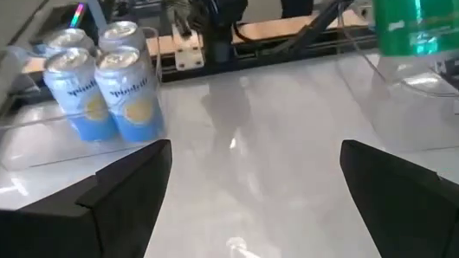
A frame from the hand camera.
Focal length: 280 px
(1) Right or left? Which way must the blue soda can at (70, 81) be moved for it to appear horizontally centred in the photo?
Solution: right
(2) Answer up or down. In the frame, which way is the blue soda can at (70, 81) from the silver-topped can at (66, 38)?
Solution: down
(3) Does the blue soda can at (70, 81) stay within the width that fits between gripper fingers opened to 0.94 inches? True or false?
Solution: false
